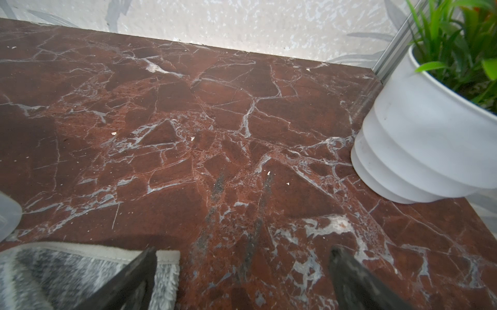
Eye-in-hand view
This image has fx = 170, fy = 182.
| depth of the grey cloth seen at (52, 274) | 12.4 centimeters |
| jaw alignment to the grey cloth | left 13.6 centimeters, down 3.8 centimeters |
